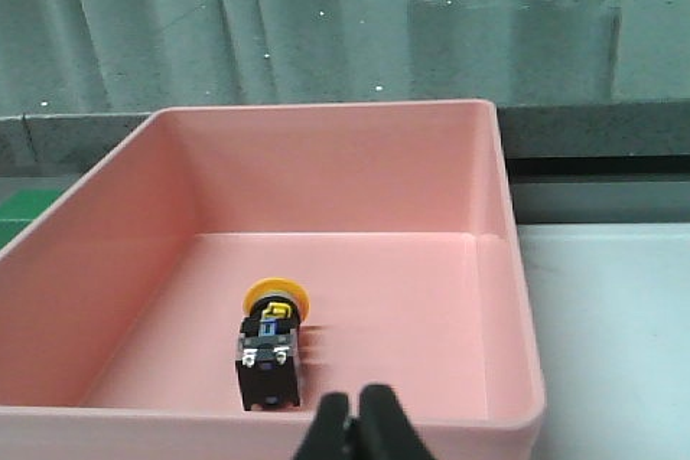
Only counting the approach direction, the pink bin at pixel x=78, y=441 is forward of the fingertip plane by 10.2 centimetres.
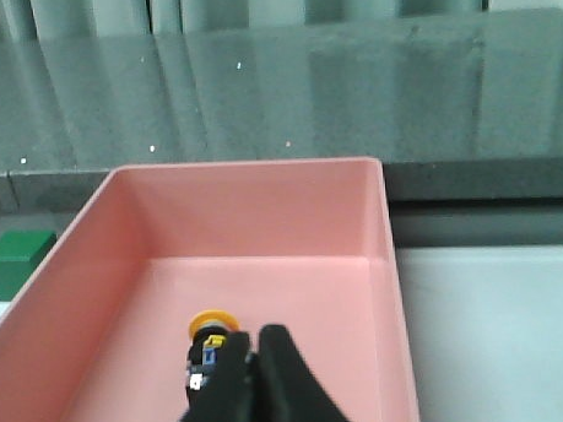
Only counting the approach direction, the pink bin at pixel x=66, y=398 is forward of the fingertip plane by 25.3 centimetres.
